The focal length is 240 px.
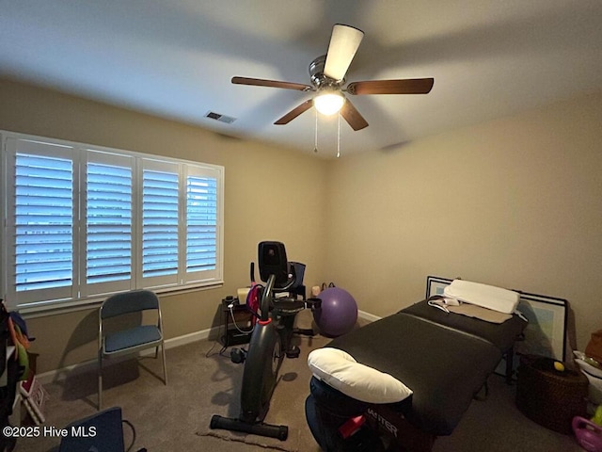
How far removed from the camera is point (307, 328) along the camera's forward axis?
3.24 m

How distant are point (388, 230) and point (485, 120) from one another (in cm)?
158

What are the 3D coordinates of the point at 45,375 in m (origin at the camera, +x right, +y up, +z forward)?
(-2.16, -1.26, 2.07)

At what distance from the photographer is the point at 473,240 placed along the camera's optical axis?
260 cm

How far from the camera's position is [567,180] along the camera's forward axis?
2061 mm

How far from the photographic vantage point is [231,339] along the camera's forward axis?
2.77 meters

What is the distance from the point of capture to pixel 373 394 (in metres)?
1.05

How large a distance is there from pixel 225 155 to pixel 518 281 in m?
3.40

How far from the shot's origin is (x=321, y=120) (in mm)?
2562

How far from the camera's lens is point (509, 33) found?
52.9 inches

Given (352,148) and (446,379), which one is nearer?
(446,379)

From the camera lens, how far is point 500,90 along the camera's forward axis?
6.27 ft

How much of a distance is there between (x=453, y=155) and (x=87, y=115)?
3673mm

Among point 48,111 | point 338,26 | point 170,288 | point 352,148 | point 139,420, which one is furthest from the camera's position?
point 352,148

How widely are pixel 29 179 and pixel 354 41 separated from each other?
2609mm

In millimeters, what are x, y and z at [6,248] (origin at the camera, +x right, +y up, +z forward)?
(-2266, -170, 1881)

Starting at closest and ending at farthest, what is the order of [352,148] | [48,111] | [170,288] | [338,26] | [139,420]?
[338,26] < [139,420] < [48,111] < [170,288] < [352,148]

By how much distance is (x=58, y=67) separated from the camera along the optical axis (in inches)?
68.8

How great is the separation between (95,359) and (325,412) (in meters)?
2.37

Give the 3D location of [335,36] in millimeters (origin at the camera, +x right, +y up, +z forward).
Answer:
(161, 891, 1151)

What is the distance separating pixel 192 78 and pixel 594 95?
3147mm

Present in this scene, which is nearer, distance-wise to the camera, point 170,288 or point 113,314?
point 113,314

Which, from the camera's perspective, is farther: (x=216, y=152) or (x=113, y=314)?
(x=216, y=152)
